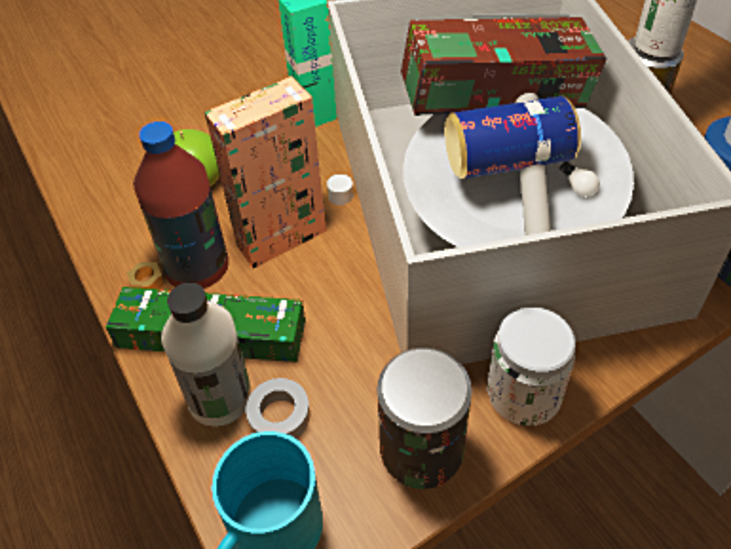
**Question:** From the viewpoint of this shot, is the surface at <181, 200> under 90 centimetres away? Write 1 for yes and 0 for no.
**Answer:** 1

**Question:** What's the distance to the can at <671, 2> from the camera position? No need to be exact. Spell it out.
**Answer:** Seventy-six centimetres.

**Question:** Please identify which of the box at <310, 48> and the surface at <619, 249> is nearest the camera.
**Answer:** The surface at <619, 249>.

